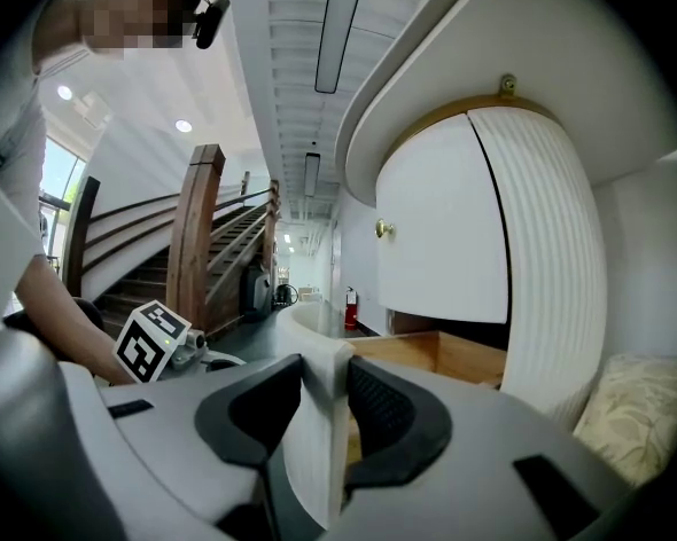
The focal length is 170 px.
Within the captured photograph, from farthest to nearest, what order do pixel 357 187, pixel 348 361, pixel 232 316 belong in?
1. pixel 232 316
2. pixel 357 187
3. pixel 348 361

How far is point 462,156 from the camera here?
138 millimetres

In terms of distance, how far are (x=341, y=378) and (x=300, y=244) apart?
4.512 meters

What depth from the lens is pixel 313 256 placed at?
14.651 ft

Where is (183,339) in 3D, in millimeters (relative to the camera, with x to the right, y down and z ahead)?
(-190, 86, 159)

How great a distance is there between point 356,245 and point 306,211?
2688 mm

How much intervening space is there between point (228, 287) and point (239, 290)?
0.300 m

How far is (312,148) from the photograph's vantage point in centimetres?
242.3

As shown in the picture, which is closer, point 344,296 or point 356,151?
point 356,151

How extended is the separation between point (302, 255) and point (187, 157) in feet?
10.637

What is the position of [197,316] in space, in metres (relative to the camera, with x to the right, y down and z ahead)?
(-0.733, 0.243, 0.733)

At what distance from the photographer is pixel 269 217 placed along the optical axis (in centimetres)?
284.4

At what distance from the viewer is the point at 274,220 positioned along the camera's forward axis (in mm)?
3008

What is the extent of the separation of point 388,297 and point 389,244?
0.238 ft

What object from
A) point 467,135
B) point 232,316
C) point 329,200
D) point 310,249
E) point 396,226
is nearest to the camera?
point 467,135

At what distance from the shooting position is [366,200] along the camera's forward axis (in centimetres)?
42.5

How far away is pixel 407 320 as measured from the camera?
1.118 ft

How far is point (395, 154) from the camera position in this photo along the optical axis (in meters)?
0.216

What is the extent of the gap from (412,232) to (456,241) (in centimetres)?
5.4

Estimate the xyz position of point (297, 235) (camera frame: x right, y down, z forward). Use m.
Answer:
(-1.067, -0.926, 4.441)

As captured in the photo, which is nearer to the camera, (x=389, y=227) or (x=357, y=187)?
(x=389, y=227)

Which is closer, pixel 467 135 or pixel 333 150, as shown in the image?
pixel 467 135

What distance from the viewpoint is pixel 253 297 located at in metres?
1.989
